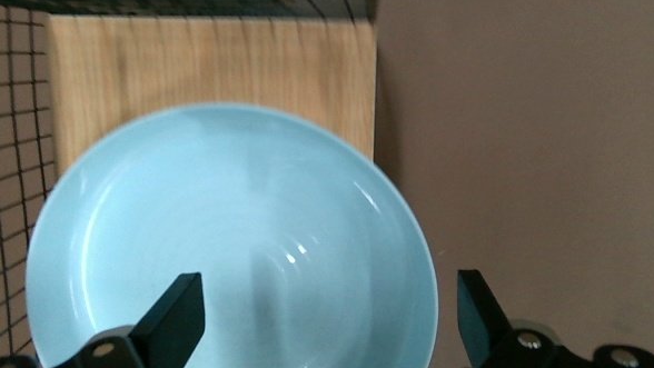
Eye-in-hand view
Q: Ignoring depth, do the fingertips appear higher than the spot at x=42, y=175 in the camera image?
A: No.
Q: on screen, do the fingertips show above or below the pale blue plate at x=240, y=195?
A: In the photo, the fingertips are below the pale blue plate at x=240, y=195.
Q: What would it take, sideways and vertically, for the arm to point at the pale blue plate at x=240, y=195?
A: Correction is 44 mm to the left and 21 mm up.
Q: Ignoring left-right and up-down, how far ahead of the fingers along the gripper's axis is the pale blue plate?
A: 41 mm along the approach axis.
